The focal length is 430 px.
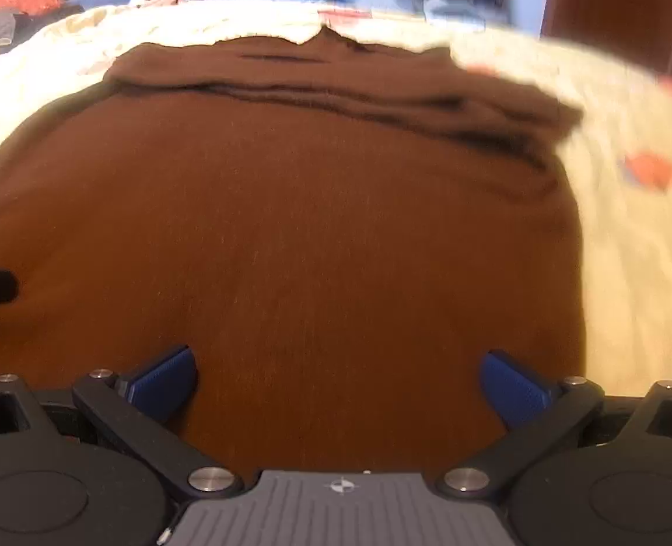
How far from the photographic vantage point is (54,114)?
0.308 metres

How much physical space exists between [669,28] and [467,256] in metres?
2.768

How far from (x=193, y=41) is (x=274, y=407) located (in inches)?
20.71

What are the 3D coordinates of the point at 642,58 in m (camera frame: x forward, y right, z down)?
(1.851, 1.808, -1.236)

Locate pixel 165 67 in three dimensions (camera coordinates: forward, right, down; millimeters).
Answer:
(370, -168, -199)

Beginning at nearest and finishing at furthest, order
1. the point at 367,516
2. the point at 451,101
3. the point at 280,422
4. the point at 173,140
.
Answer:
the point at 367,516
the point at 280,422
the point at 173,140
the point at 451,101

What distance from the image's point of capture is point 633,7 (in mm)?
1686

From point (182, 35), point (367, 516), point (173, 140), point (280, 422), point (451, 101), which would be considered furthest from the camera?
point (182, 35)

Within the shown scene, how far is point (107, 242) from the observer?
0.199 meters

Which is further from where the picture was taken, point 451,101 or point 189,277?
point 451,101

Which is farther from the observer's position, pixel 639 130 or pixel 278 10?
pixel 278 10

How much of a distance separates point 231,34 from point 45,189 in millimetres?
394

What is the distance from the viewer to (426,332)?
166 mm

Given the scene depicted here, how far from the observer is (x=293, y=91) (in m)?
0.341

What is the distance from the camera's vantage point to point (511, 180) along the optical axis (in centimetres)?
25.0

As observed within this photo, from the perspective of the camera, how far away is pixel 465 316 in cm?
17.1

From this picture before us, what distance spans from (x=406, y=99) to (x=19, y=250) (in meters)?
0.296

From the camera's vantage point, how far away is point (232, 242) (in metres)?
0.202

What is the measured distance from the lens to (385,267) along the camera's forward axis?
0.192 metres

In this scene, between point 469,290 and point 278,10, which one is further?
point 278,10

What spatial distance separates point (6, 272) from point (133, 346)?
85 mm

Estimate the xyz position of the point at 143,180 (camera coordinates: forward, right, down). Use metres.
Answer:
(0.241, -0.117, -0.055)

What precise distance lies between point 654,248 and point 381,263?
0.174 m
